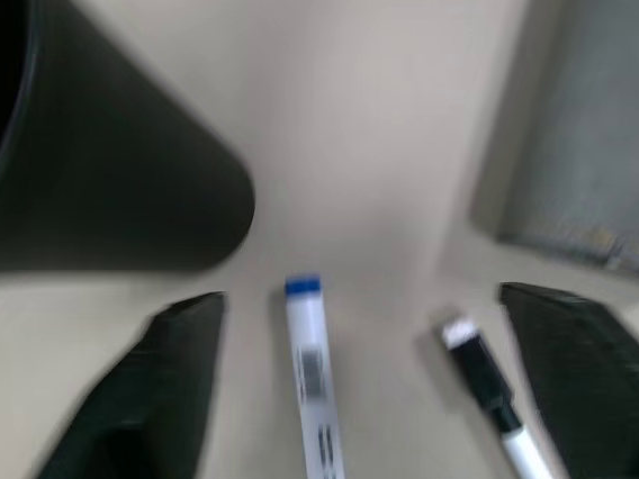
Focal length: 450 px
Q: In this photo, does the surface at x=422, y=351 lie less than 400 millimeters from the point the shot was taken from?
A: yep
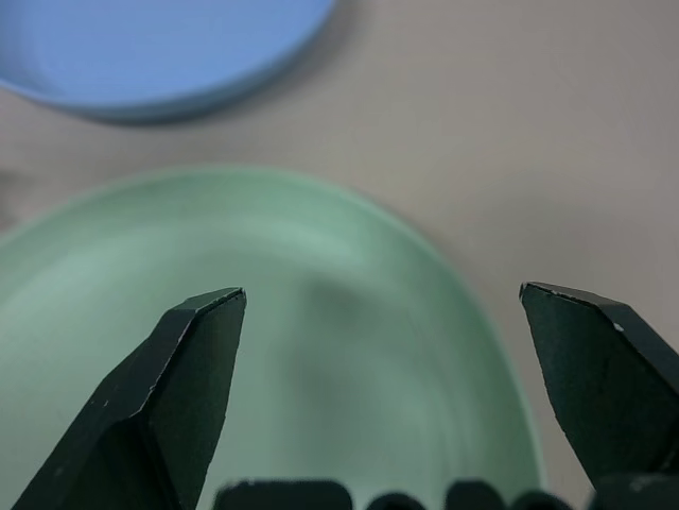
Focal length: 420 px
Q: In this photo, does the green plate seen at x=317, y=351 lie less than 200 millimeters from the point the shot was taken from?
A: yep
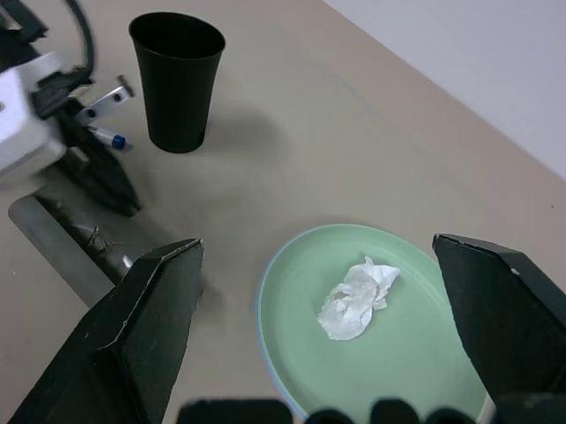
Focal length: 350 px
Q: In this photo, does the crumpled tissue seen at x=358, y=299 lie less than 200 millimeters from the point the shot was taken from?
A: nope
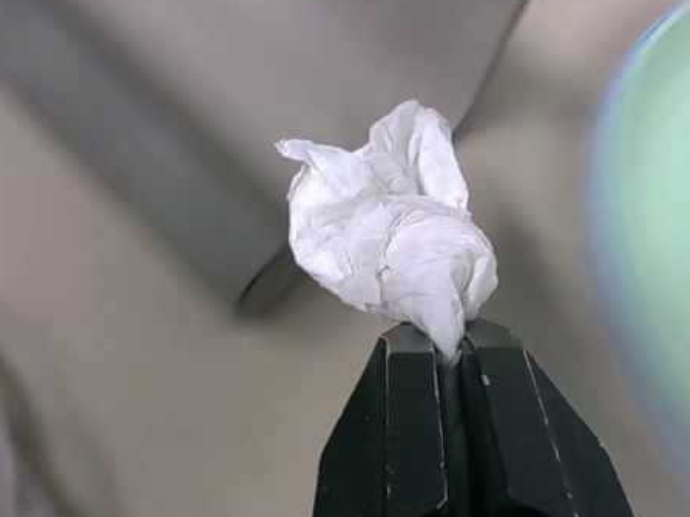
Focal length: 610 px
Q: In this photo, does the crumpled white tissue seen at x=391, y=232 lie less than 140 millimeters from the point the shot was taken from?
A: yep
